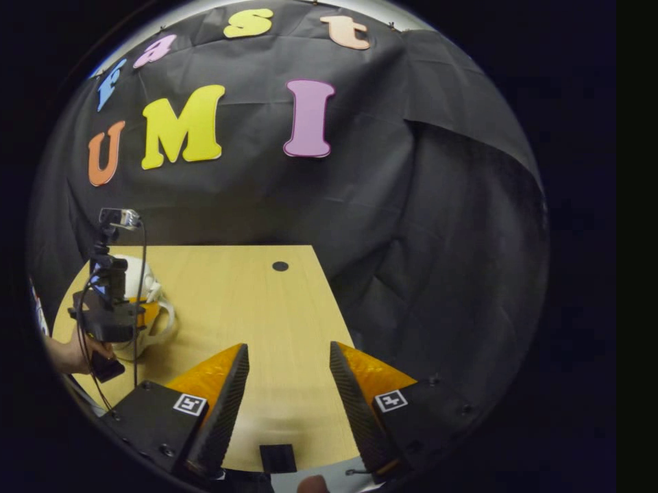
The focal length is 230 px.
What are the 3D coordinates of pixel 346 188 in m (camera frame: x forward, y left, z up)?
(0.842, -0.074, 0.252)

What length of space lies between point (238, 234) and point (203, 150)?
0.391 meters

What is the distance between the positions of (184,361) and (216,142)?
753 millimetres

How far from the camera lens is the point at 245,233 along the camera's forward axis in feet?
2.707

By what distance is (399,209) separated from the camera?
95.1cm

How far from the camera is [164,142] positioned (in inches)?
22.14

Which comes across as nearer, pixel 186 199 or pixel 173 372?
pixel 173 372

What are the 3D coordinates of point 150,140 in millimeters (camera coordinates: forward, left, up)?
(537, 606, 476)

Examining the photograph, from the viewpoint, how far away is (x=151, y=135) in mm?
531

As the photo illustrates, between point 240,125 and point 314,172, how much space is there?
0.327 meters

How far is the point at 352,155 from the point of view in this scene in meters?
0.781

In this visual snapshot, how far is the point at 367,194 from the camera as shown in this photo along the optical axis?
87.4 centimetres

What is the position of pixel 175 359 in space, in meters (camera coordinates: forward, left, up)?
(0.339, 0.320, -0.273)

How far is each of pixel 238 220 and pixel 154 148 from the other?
47.4 centimetres

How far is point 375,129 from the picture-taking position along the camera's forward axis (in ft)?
2.452

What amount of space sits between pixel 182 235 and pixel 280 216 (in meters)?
0.405

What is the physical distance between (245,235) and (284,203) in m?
0.209

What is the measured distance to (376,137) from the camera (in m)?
0.768

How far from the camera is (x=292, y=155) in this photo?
2.357ft

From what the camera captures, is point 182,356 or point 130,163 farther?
point 130,163

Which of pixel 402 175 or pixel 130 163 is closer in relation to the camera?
pixel 130 163
